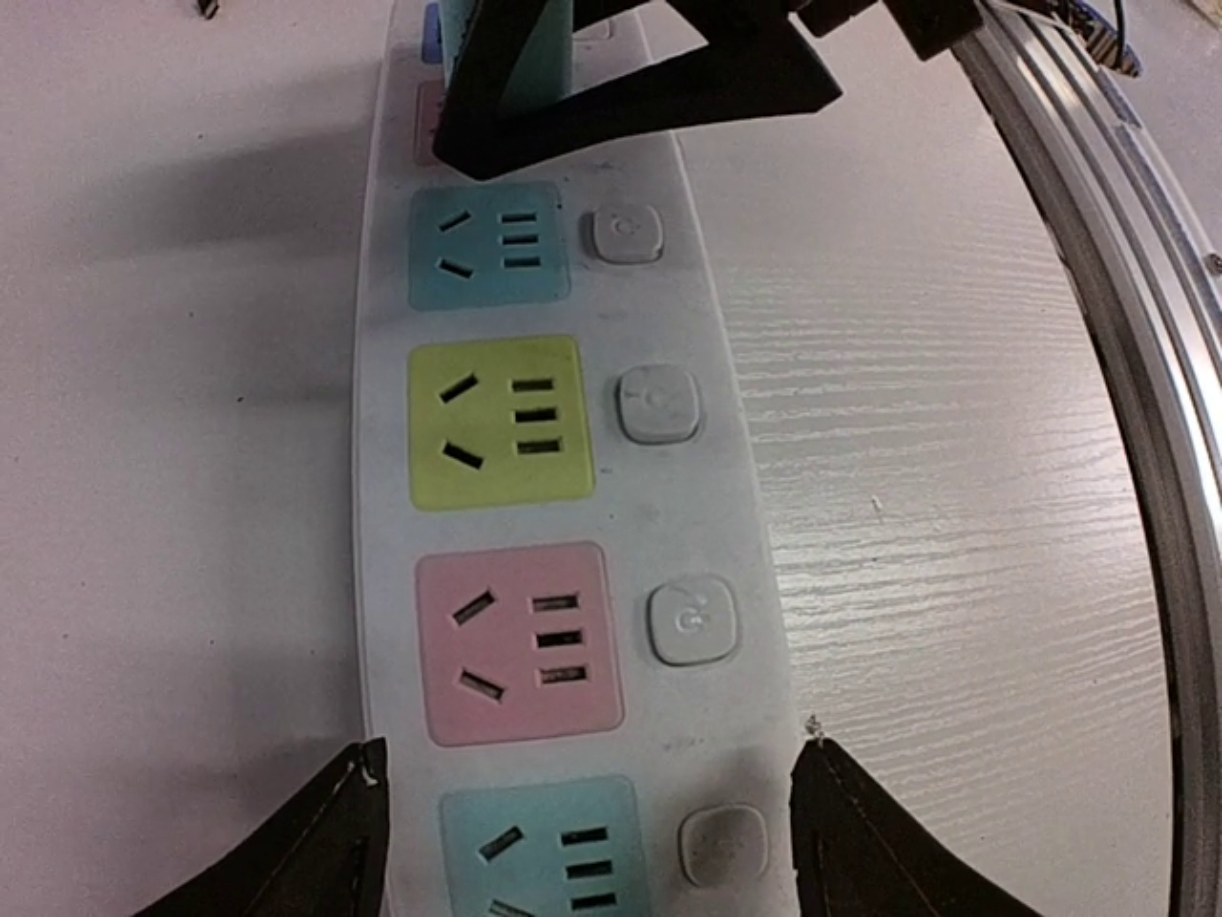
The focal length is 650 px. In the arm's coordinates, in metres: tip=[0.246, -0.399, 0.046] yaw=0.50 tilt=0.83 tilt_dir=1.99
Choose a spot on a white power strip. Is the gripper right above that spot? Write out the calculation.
White power strip: pixel (579, 698)
Where the gripper would land: (587, 778)
Gap right in the picture: about -0.001 m
Gap up in the picture: about 0.014 m
Picture right, in the arm's axes = (cos(yaw), sin(yaw)) = (cos(0.50), sin(0.50)) = (0.878, 0.479)
Picture up, in the arm's axes = (-sin(yaw), cos(yaw)) = (-0.479, 0.878)
Move = gap right * picture right + gap up * picture up = -0.001 * (0.878, 0.479) + 0.014 * (-0.479, 0.878) = (-0.008, 0.012) m
New position = tip + move = (0.246, -0.399) + (-0.008, 0.012) = (0.238, -0.387) m
Length of the move = sqrt((-0.008)^2 + 0.012^2) = 0.014 m
Lined up (within 0.02 m)? 0.014 < 0.02, so yes
